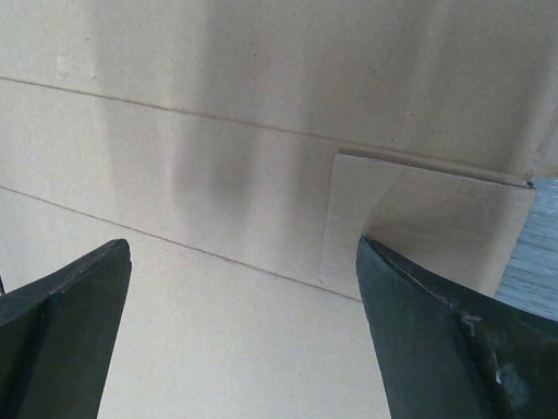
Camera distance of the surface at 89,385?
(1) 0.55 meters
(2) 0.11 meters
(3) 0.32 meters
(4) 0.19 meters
2
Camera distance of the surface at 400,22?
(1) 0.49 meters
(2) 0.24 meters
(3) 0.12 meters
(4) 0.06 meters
3
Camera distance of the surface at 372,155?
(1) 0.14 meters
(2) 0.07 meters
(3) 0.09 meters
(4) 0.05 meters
1
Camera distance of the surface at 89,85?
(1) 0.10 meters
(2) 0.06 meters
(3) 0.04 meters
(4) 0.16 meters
4
